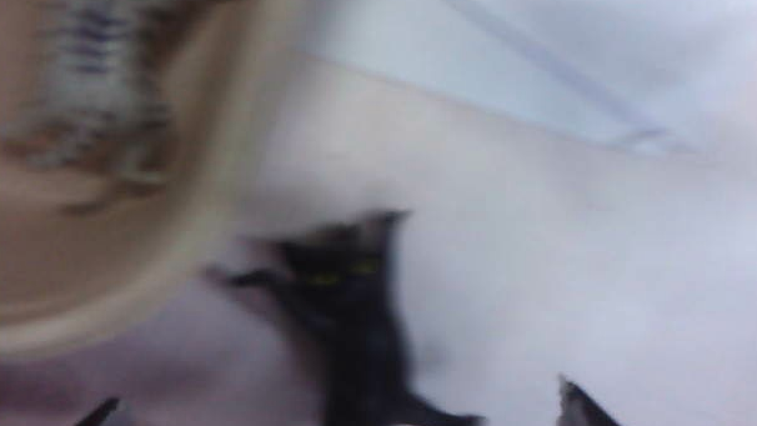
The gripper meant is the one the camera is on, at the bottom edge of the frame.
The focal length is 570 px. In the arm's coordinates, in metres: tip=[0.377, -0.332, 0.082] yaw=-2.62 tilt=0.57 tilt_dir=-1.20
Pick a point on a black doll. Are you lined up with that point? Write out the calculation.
Black doll: pixel (349, 320)
Going straight down, the gripper lands at: (340, 358)
Gap right in the image ≈ 0.001 m
Gap up in the image ≈ 0.008 m
Image right, in the arm's axes = (cos(yaw), sin(yaw)) = (cos(-2.62), sin(-2.62)) = (-0.867, -0.498)
Image up, in the arm's axes = (-sin(yaw), cos(yaw)) = (0.498, -0.867)
Move = gap right · image right + gap up · image up = 0.001 · (-0.867, -0.498) + 0.008 · (0.498, -0.867) = (0.003, -0.007) m
Target = tip + move = (0.377, -0.332) + (0.003, -0.007) = (0.380, -0.339) m
Length of the move = √(0.003² + (-0.007)²) = 0.008 m
Lined up (within 0.02 m)? 0.008 < 0.02, so yes
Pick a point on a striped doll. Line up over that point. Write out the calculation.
Striped doll: pixel (104, 68)
Going straight down, the gripper lands at: (340, 358)
Gap right in the image ≈ -0.049 m
Gap up in the image ≈ 0.061 m
Image right, in the arm's axes = (cos(yaw), sin(yaw)) = (cos(-2.62), sin(-2.62)) = (-0.867, -0.498)
Image up, in the arm's axes = (-sin(yaw), cos(yaw)) = (0.498, -0.867)
Move = gap right · image right + gap up · image up = -0.049 · (-0.867, -0.498) + 0.061 · (0.498, -0.867) = (0.073, -0.028) m
Target = tip + move = (0.377, -0.332) + (0.073, -0.028) = (0.450, -0.360) m
Length of the move = √(0.073² + (-0.028)²) = 0.078 m
Lined up before moving (within 0.02 m)? 0.078 ≥ 0.02, so no
